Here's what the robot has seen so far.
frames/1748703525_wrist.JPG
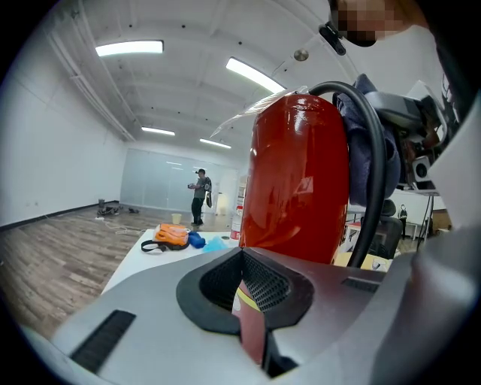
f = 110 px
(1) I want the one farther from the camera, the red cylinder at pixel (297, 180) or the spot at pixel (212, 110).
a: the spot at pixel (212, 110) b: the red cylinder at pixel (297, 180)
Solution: a: the spot at pixel (212, 110)
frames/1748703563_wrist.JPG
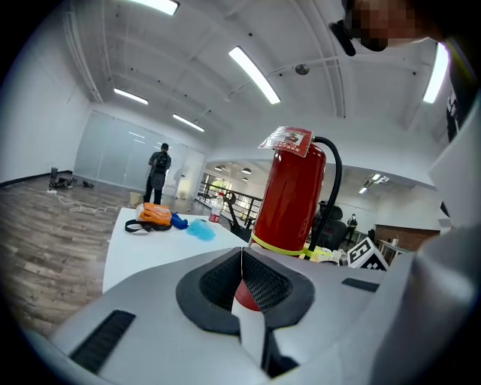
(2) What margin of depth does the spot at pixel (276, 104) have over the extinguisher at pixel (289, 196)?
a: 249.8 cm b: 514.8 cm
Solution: a: 249.8 cm
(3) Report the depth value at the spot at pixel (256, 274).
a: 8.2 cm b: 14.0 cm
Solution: a: 8.2 cm
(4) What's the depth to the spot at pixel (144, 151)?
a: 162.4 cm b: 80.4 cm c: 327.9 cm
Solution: c: 327.9 cm
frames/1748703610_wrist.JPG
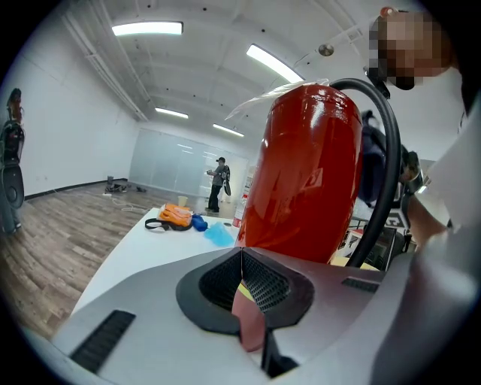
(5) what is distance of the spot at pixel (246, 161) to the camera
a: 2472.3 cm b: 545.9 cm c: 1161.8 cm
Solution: b: 545.9 cm
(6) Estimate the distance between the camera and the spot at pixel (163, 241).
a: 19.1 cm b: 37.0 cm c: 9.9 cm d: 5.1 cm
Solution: b: 37.0 cm
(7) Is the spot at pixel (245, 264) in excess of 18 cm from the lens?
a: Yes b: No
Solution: b: No
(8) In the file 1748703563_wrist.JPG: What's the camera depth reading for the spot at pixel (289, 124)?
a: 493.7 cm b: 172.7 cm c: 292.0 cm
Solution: c: 292.0 cm
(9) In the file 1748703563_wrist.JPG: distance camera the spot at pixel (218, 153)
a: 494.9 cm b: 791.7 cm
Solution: a: 494.9 cm
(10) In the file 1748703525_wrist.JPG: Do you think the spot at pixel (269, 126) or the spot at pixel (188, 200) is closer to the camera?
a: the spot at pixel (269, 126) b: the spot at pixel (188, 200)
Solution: a: the spot at pixel (269, 126)
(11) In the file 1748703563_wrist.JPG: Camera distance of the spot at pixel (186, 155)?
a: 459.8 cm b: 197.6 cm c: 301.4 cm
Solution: a: 459.8 cm
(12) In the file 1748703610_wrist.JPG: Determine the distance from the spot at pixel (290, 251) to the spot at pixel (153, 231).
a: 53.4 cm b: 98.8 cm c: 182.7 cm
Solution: a: 53.4 cm
